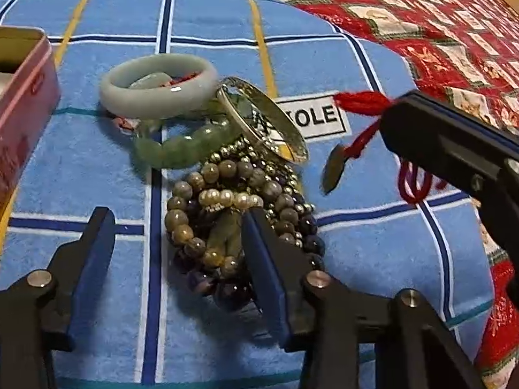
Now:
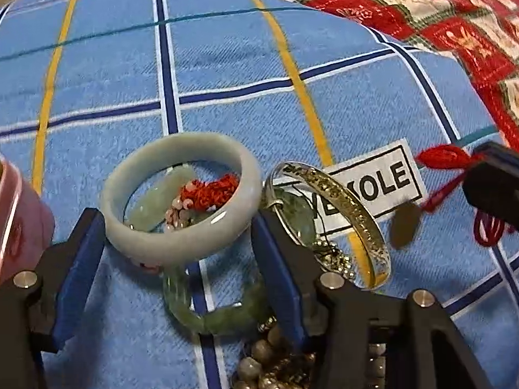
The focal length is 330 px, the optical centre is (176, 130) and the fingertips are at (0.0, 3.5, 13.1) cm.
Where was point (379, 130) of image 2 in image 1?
[317, 82]
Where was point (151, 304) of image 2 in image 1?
[121, 155]
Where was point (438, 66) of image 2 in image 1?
[380, 52]
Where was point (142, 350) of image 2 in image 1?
[104, 184]
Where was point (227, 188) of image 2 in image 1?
[190, 77]
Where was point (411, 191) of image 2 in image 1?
[337, 126]
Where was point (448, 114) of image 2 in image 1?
[378, 82]
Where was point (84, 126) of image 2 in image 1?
[97, 43]
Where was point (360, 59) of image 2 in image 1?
[314, 37]
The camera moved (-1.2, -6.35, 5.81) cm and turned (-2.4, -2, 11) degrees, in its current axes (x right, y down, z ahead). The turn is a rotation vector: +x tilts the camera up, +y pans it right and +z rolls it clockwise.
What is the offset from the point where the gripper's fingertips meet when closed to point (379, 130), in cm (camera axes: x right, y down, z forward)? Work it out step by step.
Same point in image 1: (317, 82)
Lens distortion: too large to triangulate
Estimated depth ≈ 15.9 cm
Right of the camera ≈ 11.3 cm
Down from the camera ≈ 0.0 cm
From the fingertips = (right, down, depth) - fingertips = (11.3, 0.0, 15.9) - (0.0, 3.5, 13.1) = (11.3, -3.5, 2.8) cm
Between the fingers? no
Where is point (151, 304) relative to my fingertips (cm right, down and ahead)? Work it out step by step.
Same point in image 1: (121, 155)
Lens distortion: too large to triangulate
Estimated depth ≈ 12.8 cm
Right of the camera ≈ -1.1 cm
Down from the camera ≈ 7.5 cm
From the fingertips = (right, down, depth) - fingertips = (-1.1, 7.5, 12.8) - (0.0, 3.5, 13.1) = (-1.1, 4.0, -0.3) cm
Between the fingers? no
